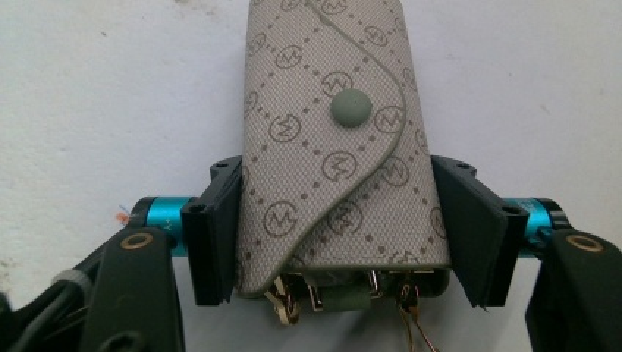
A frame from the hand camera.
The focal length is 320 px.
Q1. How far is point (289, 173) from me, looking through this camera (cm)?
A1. 7.8 cm

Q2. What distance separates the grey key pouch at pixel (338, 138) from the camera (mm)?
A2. 79 mm

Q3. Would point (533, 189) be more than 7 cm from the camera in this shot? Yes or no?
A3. yes

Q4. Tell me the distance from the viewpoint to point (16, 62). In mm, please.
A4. 137 mm

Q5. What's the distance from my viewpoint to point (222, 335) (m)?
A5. 0.096 m

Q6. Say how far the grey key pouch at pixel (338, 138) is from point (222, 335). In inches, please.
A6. 2.7 in

